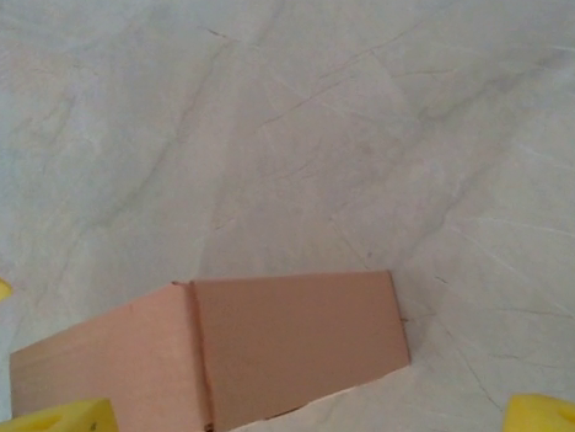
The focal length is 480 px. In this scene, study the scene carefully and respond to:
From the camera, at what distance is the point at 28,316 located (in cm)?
48.3

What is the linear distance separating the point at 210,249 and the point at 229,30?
0.127 metres

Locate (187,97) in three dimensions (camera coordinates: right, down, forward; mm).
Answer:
(-63, -74, 308)

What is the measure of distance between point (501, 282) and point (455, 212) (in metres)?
0.031

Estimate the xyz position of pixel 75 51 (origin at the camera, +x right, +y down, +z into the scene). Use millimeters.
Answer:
(-182, -141, 424)

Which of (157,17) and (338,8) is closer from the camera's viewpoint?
(338,8)

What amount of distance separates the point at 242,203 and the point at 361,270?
0.086 m

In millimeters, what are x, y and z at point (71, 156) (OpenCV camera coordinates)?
(-186, -50, 422)

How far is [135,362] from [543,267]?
0.137 meters

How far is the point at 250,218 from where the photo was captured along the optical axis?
264 millimetres

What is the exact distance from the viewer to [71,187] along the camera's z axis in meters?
0.420

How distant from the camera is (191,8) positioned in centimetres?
30.9

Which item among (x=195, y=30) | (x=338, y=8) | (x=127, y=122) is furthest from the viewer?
(x=127, y=122)

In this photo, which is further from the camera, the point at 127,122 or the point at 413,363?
the point at 127,122

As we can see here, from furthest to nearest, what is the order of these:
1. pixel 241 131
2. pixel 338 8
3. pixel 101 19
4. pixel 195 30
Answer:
1. pixel 101 19
2. pixel 195 30
3. pixel 241 131
4. pixel 338 8

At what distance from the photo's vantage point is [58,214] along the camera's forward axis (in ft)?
1.442

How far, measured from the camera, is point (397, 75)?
20.5cm

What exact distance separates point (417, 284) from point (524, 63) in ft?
0.297

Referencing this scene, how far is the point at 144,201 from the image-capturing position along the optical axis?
0.339m

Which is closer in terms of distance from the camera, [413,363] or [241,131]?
[413,363]

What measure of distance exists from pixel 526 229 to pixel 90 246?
334 millimetres

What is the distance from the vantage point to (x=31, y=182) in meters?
0.486

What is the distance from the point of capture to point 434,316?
18.8 centimetres
